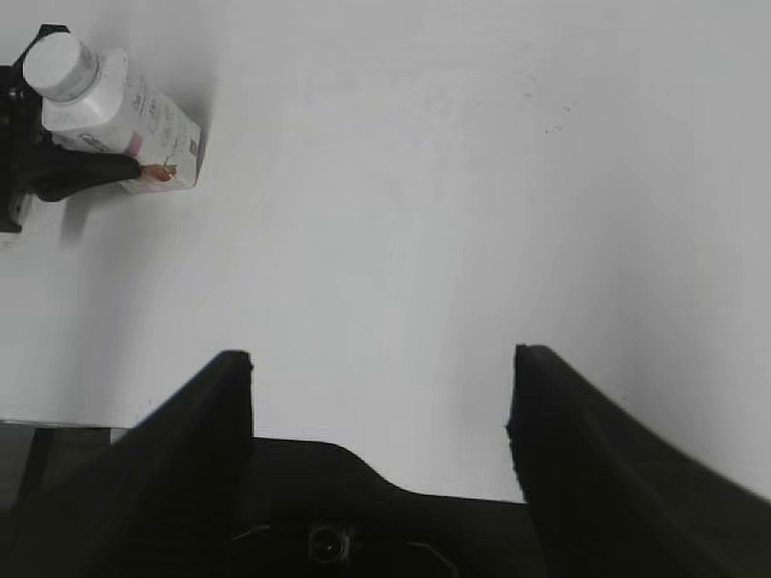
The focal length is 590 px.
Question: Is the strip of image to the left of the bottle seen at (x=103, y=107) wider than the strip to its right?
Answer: no

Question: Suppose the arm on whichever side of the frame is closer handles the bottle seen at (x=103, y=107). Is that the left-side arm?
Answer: yes

